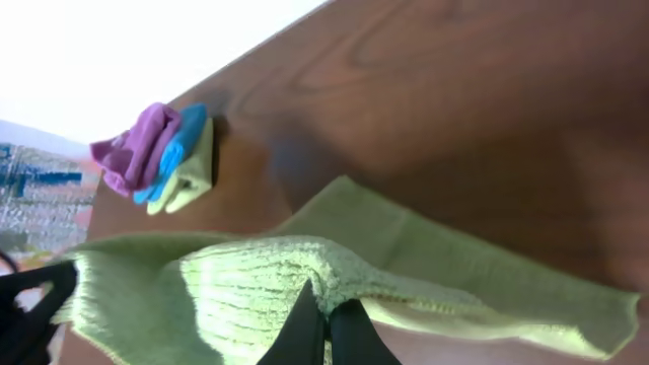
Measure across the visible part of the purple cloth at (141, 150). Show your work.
Actual span ≈ 13.4 cm
Edges: (104, 175), (180, 125)
Span in pixels = √((180 − 104)² + (175 − 125)²) = 91 px
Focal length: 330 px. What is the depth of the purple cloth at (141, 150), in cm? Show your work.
Depth = focal length × actual span ÷ span in pixels = 330 × 13.4 ÷ 91 = 48.6 cm
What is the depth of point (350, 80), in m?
0.36
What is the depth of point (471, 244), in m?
0.24
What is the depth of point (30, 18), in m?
0.54
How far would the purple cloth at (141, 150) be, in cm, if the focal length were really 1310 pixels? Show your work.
Depth = focal length × actual span ÷ span in pixels = 1310 × 13.4 ÷ 91 = 192.9 cm
